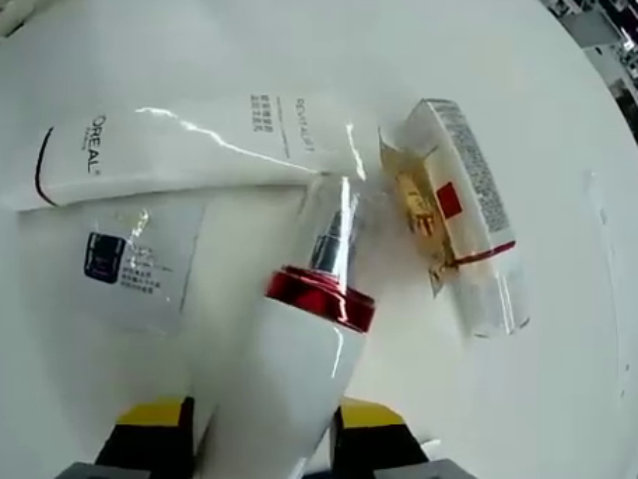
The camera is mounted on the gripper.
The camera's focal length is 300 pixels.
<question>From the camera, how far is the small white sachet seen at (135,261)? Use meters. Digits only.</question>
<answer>0.116</answer>
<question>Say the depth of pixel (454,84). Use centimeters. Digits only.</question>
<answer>18.1</answer>
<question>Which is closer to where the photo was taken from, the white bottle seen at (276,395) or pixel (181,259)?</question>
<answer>white bottle seen at (276,395)</answer>
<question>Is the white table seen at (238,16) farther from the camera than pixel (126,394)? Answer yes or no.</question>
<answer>Yes</answer>
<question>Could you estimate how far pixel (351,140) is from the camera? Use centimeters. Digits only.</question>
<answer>15.0</answer>
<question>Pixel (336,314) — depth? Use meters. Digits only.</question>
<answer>0.089</answer>
